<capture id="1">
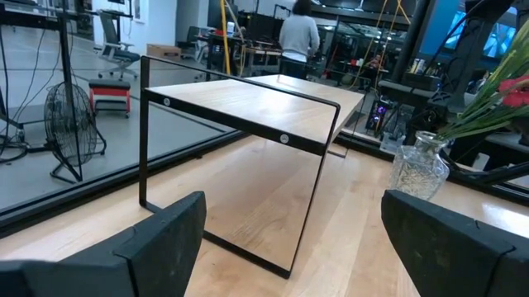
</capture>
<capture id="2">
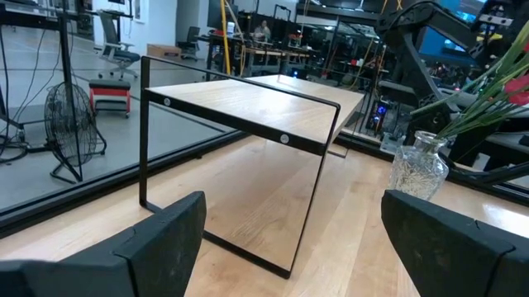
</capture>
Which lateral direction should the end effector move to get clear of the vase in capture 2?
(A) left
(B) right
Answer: (A)
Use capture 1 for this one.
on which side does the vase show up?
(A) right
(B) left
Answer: (A)
